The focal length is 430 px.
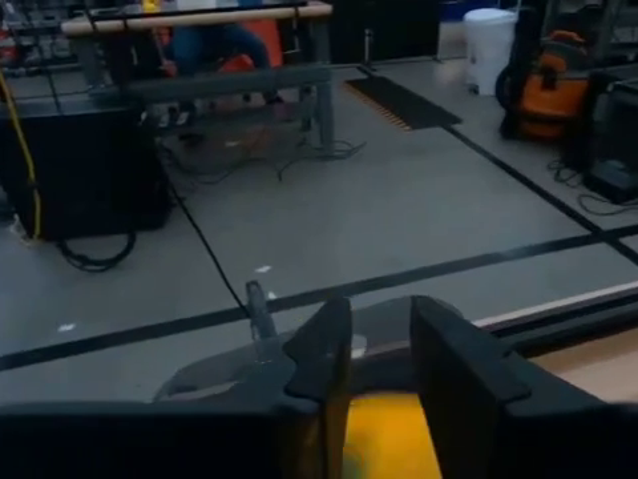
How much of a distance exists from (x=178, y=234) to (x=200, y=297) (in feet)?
1.518

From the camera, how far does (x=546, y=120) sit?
2.488 m

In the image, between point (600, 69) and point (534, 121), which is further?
point (534, 121)

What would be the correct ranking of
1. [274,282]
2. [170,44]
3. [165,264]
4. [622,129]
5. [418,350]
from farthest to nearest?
[170,44], [622,129], [165,264], [274,282], [418,350]

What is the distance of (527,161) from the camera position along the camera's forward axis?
7.941 ft

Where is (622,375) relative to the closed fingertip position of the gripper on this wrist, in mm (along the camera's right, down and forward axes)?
(169, 63, 140)

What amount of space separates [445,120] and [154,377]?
8.292 feet

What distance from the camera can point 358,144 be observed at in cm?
274.7

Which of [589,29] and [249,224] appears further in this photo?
[589,29]

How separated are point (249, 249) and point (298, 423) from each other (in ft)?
5.985

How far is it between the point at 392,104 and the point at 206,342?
101.23 inches

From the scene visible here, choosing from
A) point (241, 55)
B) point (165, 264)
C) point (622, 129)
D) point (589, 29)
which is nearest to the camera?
point (165, 264)

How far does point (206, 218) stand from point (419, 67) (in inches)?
125.93

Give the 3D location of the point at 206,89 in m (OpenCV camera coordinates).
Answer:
(-0.589, -0.788, 2.313)

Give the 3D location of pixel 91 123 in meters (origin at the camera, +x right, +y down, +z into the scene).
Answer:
(-0.867, -0.443, 1.692)

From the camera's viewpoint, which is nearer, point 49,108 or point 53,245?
point 49,108

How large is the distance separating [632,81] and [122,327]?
7.727 feet

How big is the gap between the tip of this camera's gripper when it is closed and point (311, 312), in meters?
1.412

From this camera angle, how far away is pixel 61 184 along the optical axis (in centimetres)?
178.1

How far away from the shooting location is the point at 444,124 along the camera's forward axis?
2966mm

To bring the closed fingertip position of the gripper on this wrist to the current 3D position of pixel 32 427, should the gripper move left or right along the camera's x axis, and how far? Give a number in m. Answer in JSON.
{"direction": "left", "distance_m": 0.040}

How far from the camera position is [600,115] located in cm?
202.3

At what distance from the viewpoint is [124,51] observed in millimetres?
2114

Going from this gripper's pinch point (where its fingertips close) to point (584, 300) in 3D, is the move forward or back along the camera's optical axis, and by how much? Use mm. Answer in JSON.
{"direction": "forward", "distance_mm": 175}

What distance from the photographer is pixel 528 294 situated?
1.505m

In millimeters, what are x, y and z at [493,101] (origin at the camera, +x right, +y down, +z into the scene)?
(1394, -1097, 3349)

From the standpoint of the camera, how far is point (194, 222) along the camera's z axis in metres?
2.049
